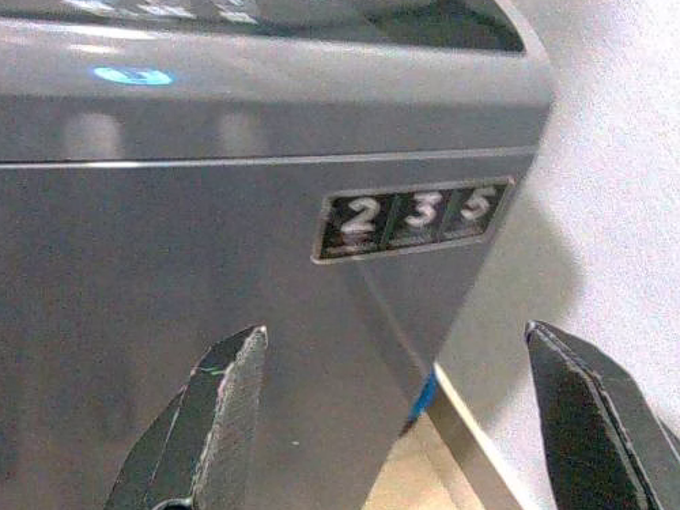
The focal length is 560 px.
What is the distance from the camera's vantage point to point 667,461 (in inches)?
2.80

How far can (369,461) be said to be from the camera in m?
0.608

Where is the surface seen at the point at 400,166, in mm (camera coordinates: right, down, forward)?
(35, -51, 327)

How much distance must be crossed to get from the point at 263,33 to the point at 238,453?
239 millimetres

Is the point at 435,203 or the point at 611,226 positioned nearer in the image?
the point at 435,203

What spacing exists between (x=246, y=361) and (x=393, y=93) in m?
0.233

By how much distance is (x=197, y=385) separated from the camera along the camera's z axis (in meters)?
0.086

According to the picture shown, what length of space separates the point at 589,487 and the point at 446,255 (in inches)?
12.89

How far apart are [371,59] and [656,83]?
1.643ft

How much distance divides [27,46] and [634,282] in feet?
2.234

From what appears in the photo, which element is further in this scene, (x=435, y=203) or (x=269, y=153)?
(x=435, y=203)

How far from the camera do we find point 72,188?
258mm

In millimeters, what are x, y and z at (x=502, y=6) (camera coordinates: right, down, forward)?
(109, -167, 382)

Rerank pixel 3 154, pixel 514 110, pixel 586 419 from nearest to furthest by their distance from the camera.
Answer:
pixel 586 419 → pixel 3 154 → pixel 514 110

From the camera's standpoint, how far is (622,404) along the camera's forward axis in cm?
8.0

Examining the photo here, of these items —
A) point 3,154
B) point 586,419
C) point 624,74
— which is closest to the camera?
point 586,419

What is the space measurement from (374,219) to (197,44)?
0.476 feet

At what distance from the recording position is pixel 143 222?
0.284 meters

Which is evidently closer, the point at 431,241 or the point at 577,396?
the point at 577,396

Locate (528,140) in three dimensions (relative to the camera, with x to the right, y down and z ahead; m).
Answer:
(0.120, -0.073, 0.360)

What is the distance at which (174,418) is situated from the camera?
0.080 m

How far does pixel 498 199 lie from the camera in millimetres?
384

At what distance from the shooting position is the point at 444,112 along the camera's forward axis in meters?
0.317
